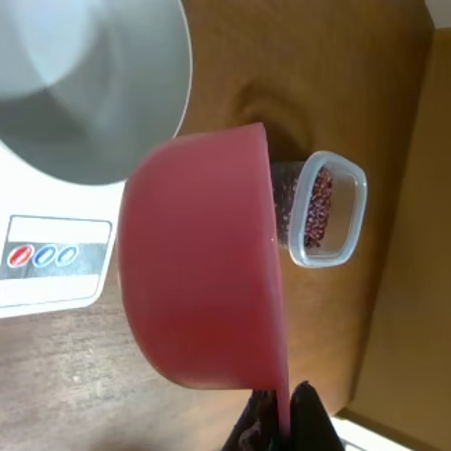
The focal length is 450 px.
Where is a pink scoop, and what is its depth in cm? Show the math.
Position in the image: (199, 233)
Edge pixels: (187, 137), (210, 387)
Size in pixels = √((210 − 187)² + (387 − 137)²) = 251 px
Actual size ≈ 5.0 cm
Depth = focal length × actual size / size in pixels = 450 × 5.0 / 251 = 9.0 cm
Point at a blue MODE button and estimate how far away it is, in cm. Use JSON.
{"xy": [68, 251], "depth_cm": 28.2}
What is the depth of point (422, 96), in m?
0.917
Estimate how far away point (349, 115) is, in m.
0.643
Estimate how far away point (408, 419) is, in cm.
88.9
